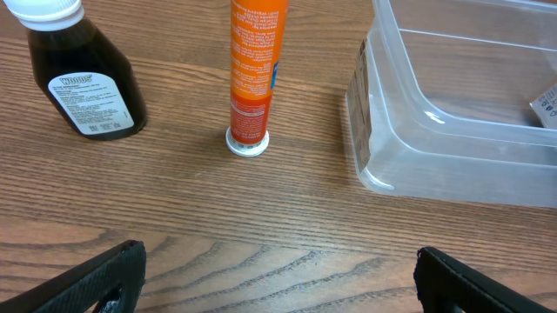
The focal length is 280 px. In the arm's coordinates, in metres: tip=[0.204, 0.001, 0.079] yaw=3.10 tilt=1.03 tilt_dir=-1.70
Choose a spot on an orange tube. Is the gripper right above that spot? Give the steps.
Orange tube: pixel (258, 23)
Going straight down, the gripper lands at: (256, 292)
Gap right in the picture ≈ -0.014 m
Gap up in the picture ≈ 0.097 m
Picture right, in the arm's axes = (cos(yaw), sin(yaw)) = (cos(3.10), sin(3.10)) = (-0.999, 0.042)
Picture up, in the arm's axes = (-sin(yaw), cos(yaw)) = (-0.042, -0.999)
Move = gap right × picture right + gap up × picture up = -0.014 × (-0.999, 0.042) + 0.097 × (-0.042, -0.999) = (0.010, -0.097) m
New position = tip + move = (0.204, 0.001) + (0.010, -0.097) = (0.214, -0.096) m
Length of the move = √(0.010² + (-0.097)²) = 0.098 m
Lined up (within 0.02 m)? 0.098 ≥ 0.02, so no
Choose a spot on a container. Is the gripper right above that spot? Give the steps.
Container: pixel (453, 142)
Going straight down, the gripper lands at: (256, 292)
Gap right in the picture ≈ 0.099 m
Gap up in the picture ≈ 0.070 m
Picture right, in the arm's axes = (cos(yaw), sin(yaw)) = (cos(3.10), sin(3.10)) = (-0.999, 0.042)
Picture up, in the arm's axes = (-sin(yaw), cos(yaw)) = (-0.042, -0.999)
Move = gap right × picture right + gap up × picture up = 0.099 × (-0.999, 0.042) + 0.070 × (-0.042, -0.999) = (-0.102, -0.066) m
New position = tip + move = (0.204, 0.001) + (-0.102, -0.066) = (0.102, -0.065) m
Length of the move = √((-0.102)² + (-0.066)²) = 0.121 m
Lined up (within 0.02 m)? 0.121 ≥ 0.02, so no
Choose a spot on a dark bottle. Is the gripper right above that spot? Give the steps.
Dark bottle: pixel (82, 69)
Going straight down, the gripper lands at: (256, 292)
Gap right in the picture ≈ -0.108 m
Gap up in the picture ≈ 0.102 m
Picture right, in the arm's axes = (cos(yaw), sin(yaw)) = (cos(3.10), sin(3.10)) = (-0.999, 0.042)
Picture up, in the arm's axes = (-sin(yaw), cos(yaw)) = (-0.042, -0.999)
Move = gap right × picture right + gap up × picture up = -0.108 × (-0.999, 0.042) + 0.102 × (-0.042, -0.999) = (0.104, -0.106) m
New position = tip + move = (0.204, 0.001) + (0.104, -0.106) = (0.308, -0.105) m
Length of the move = √(0.104² + (-0.106)²) = 0.148 m
Lined up (within 0.02 m)? 0.148 ≥ 0.02, so no
